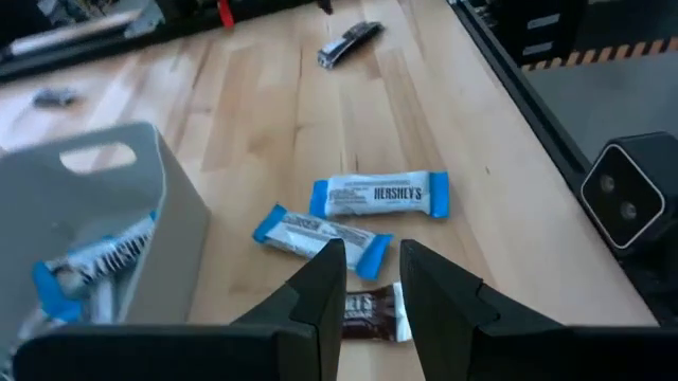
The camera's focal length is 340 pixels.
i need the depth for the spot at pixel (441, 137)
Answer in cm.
Around 26.9 cm.
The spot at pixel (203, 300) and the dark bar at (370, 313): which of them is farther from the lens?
The spot at pixel (203, 300), by depth.
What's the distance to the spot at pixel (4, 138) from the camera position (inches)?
I'd estimate 17.0 in.
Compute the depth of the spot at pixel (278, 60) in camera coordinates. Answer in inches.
It's about 15.9 in away.
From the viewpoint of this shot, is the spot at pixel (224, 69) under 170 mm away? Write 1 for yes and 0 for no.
0
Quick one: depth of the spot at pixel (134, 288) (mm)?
Roughly 173 mm from the viewpoint.
